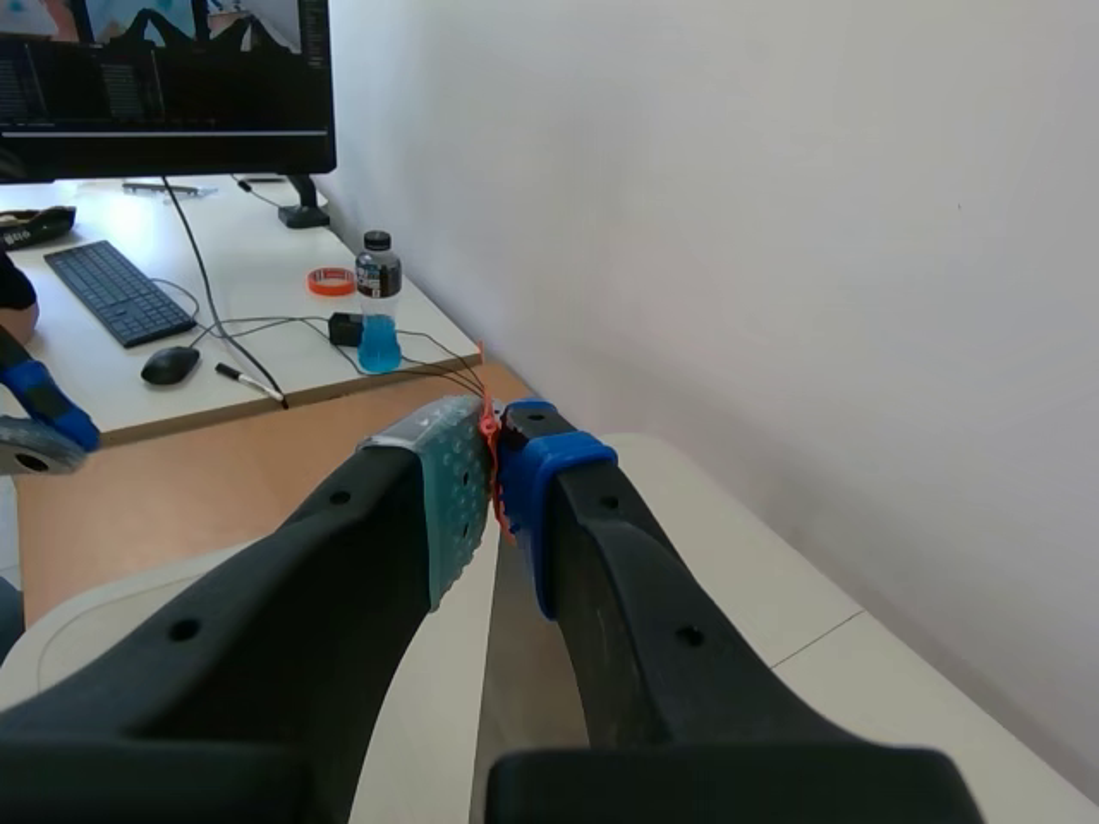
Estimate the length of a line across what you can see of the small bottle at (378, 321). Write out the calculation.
Actual size ≈ 22.6 cm
Endpoints: (378, 232), (378, 371)
Size in pixels = 371 - 232 = 139 px
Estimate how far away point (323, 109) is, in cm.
129.5
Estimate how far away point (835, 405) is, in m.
0.66
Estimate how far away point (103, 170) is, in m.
1.17
